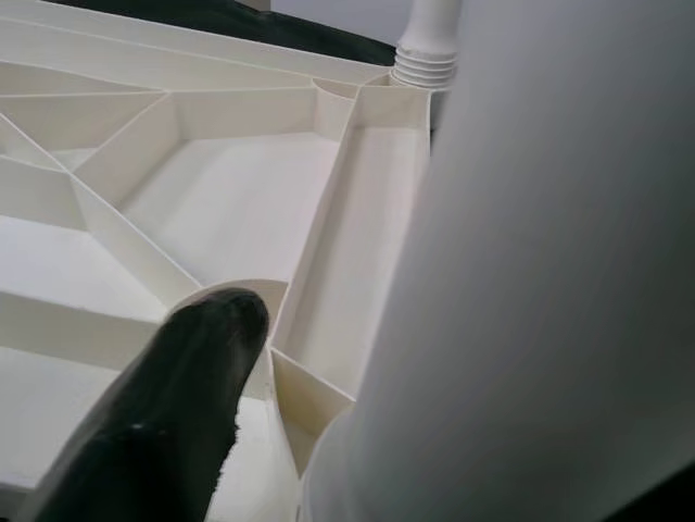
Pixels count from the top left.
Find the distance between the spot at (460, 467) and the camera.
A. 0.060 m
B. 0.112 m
A. 0.060 m
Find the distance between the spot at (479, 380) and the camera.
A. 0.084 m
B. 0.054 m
B. 0.054 m
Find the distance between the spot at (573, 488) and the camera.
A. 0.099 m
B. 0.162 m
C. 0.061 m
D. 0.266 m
C. 0.061 m
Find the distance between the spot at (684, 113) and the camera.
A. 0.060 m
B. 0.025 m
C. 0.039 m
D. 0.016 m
C. 0.039 m
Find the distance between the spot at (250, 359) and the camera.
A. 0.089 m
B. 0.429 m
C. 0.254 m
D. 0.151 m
A. 0.089 m
